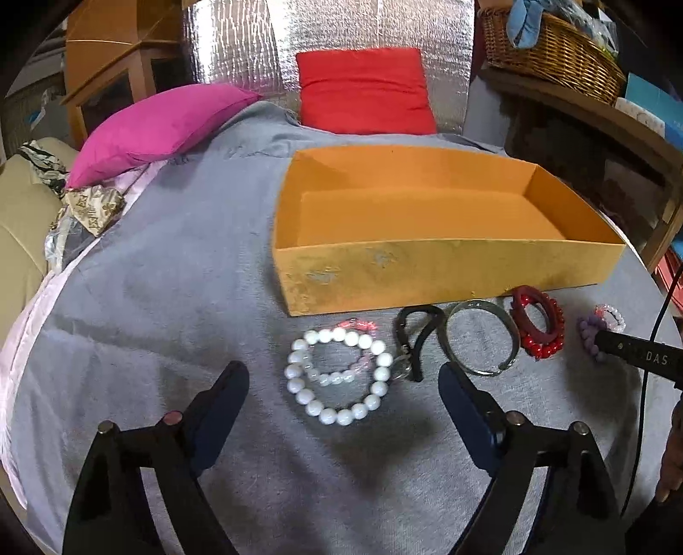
Which is farther out, pixel (397, 363) or pixel (205, 251)?

pixel (205, 251)

What's the depth of pixel (361, 249) in this frame in m? Digits only.

0.146

Is pixel (129, 365) at a shallower depth than pixel (404, 502)?

No.

Looking at this photo, what's the depth of pixel (438, 330) in m? Digits only.

0.174

